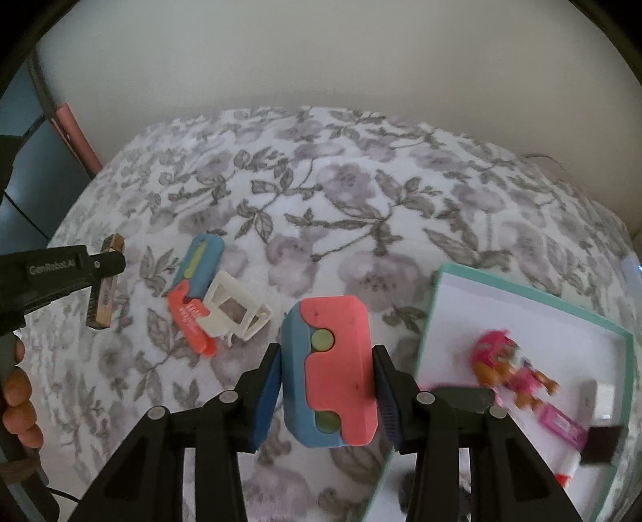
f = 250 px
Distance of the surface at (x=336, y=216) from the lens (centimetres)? around 24.4 centimetres
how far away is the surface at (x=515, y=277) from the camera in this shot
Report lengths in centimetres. around 18.4 centimetres
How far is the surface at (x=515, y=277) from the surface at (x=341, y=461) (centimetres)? around 21.9 centimetres
